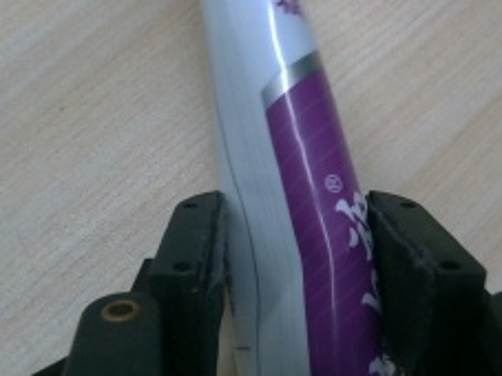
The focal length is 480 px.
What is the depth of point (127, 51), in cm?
13.0
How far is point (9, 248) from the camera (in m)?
0.118
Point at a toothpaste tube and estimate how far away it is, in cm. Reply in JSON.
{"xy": [312, 370], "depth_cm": 7.9}
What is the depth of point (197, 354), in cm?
7.1
